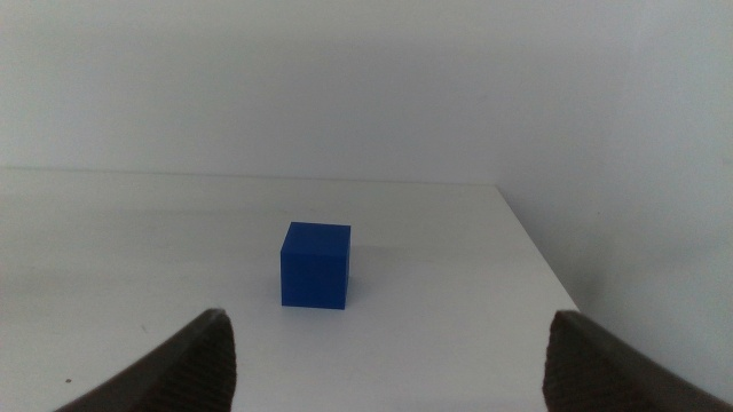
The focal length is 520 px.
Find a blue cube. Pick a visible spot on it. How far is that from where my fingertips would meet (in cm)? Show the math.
Where the fingertips would meet: at (395, 342), depth: about 11.9 cm
Blue cube: at (315, 266), depth: about 39.7 cm
Ahead = object depth - fingertip depth = 39.7 - 11.9 = 27.8 cm
Right of the fingertips: about -4.6 cm
Down from the fingertips: about 1.5 cm
Straight-line distance = sqrt(ahead^2 + right^2 + down^2) = sqrt(27.8^2 + (-4.6)^2 + 1.5^2) = 28.2 cm
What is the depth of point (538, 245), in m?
0.728
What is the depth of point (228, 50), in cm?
59.3
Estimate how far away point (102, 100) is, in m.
0.612
